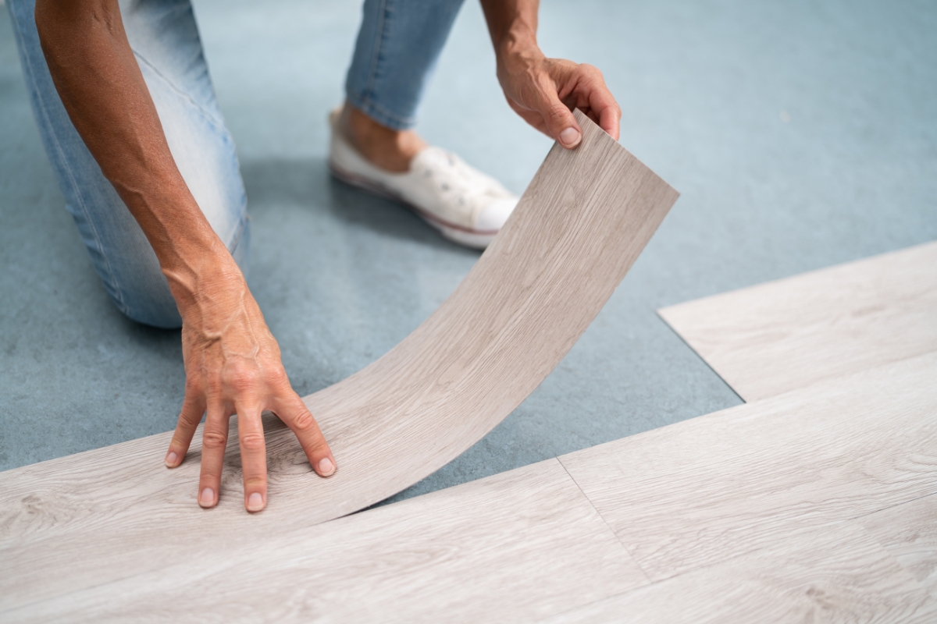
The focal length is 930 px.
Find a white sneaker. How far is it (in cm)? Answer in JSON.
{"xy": [430, 190], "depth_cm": 111.3}
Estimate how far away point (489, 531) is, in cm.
75.9
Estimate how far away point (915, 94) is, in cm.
143.2
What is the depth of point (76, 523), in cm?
74.9
